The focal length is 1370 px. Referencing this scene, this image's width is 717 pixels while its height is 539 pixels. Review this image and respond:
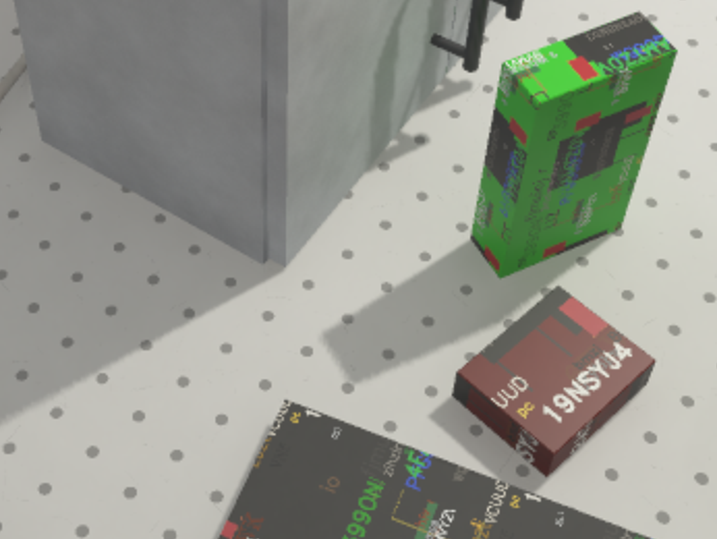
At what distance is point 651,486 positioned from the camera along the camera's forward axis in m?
0.824

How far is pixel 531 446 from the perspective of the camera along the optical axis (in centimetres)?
81.4

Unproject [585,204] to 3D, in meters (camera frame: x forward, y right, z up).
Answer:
(0.881, 0.141, 0.042)

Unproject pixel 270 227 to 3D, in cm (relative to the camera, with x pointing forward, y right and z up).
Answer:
(87.1, -5.6, 2.7)

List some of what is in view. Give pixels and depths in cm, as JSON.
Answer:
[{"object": "box", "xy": [552, 380], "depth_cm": 82.8}]

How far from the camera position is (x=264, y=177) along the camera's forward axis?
0.829m

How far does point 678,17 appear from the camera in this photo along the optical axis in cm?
105.1

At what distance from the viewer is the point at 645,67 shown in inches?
31.20

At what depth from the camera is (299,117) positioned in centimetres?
79.3

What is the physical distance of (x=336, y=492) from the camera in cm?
79.1

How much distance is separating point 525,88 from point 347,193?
0.642 feet

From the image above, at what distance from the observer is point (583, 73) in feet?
2.562
